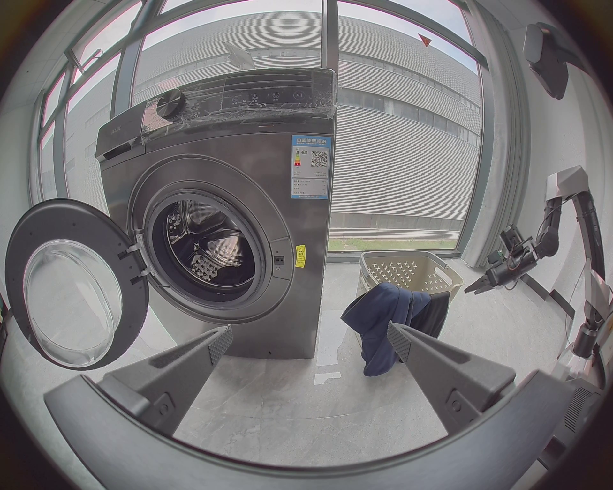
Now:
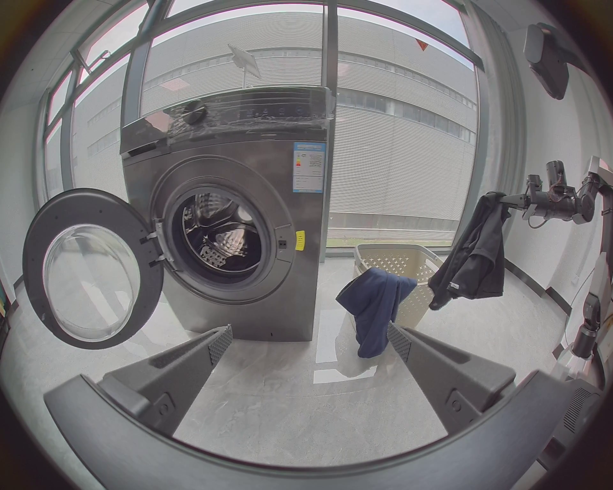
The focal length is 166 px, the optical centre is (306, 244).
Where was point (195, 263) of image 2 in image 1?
[183, 278]
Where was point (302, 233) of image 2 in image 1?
[302, 247]
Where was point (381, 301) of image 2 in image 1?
[391, 320]
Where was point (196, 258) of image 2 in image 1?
[184, 272]
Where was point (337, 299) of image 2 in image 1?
[343, 317]
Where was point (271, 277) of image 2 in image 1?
[267, 295]
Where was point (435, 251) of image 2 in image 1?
[440, 255]
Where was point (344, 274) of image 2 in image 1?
[346, 280]
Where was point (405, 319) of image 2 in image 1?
hidden
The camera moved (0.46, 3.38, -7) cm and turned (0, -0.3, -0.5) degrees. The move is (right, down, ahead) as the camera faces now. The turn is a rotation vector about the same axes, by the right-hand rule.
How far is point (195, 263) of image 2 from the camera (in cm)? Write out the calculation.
Same point in image 1: (183, 278)
Lens distortion: too large to triangulate
Depth by eye ~ 49.5 cm
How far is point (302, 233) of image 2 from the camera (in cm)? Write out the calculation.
Same point in image 1: (302, 247)
Lens distortion: small
With the camera's turn undone = (302, 247) rotated by (0, 0.3, 0.5) degrees = (303, 247)
Disparity in y = 247 - 233 = 14 px
Pixels from centre = 247 - 244 = 3 px
Depth = (focal length * move down - pixels from centre * move ahead) / disparity = (166 * 3.38 - 3 * (-7)) / 14 = (561.08 - (-21)) / 14 = 582.08 / 14 = 41.6 cm
